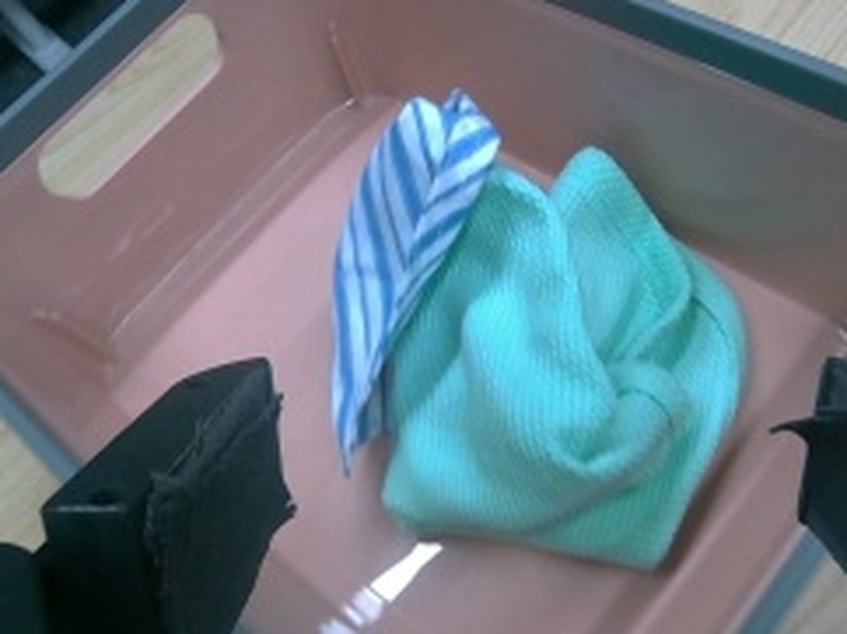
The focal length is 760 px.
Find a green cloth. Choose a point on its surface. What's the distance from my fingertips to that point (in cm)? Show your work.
Where the fingertips would meet: at (558, 430), depth ≈ 11.2 cm
Green cloth: at (565, 383), depth ≈ 22.0 cm
Forward = object depth - fingertip depth = 22.0 - 11.2 = 10.8 cm
Right of the fingertips ≈ 1.2 cm
Down from the fingertips ≈ -1.2 cm
Straight-line distance = sqrt(forward^2 + right^2 + down^2) = sqrt(10.8^2 + 1.2^2 + (-1.2)^2) = 10.9 cm
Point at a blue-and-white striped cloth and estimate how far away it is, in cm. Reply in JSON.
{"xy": [432, 162], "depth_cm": 23.0}
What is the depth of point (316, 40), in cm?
30.6
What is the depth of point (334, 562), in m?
0.257
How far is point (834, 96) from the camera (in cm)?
19.6
